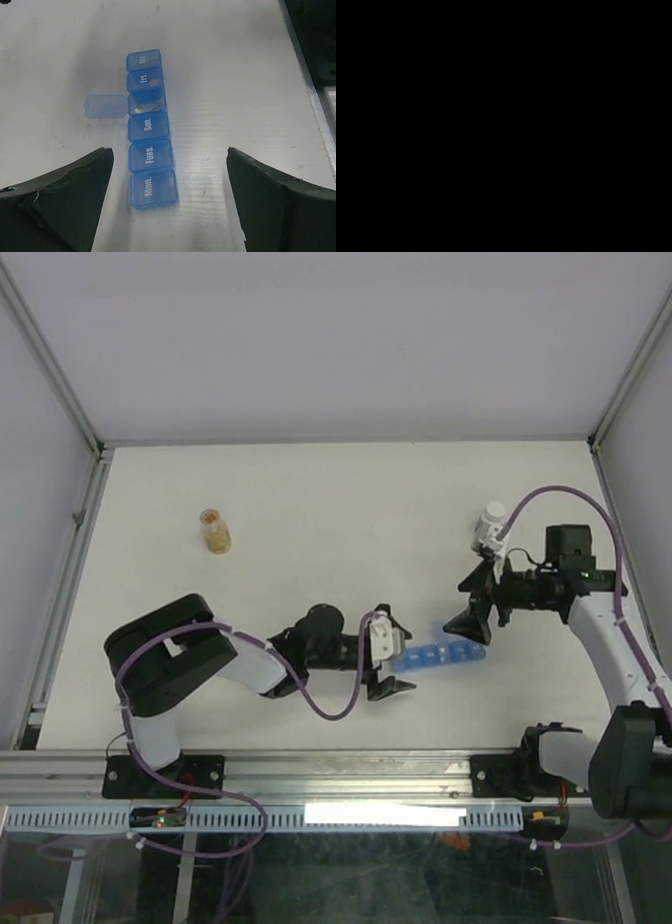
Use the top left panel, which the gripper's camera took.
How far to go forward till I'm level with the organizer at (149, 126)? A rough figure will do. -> ~4 cm
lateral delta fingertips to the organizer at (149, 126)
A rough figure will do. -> Left 2 cm
